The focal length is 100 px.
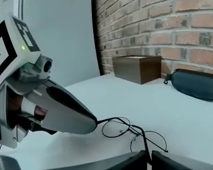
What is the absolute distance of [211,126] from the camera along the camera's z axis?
0.312 feet

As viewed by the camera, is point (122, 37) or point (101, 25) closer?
point (122, 37)

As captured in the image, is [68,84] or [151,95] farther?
[68,84]

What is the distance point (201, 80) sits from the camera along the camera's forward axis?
0.533 ft

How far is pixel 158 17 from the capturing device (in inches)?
12.86

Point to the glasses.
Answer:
[116, 129]

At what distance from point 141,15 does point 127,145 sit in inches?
20.21

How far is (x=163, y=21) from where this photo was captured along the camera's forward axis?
12.36 inches

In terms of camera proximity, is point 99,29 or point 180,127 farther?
point 99,29

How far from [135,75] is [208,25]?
0.296 meters

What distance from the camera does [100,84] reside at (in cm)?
46.0

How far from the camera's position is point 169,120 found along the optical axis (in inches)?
5.98

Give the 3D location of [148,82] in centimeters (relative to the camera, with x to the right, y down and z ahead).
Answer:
(16.1, -1.5, 36.3)

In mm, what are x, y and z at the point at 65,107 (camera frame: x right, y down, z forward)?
(-55, 27, 135)

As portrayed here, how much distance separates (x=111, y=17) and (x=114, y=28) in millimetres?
94

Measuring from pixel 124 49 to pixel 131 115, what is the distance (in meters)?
0.482

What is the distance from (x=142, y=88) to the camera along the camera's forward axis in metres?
0.319

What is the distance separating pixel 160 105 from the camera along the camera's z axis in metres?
0.205
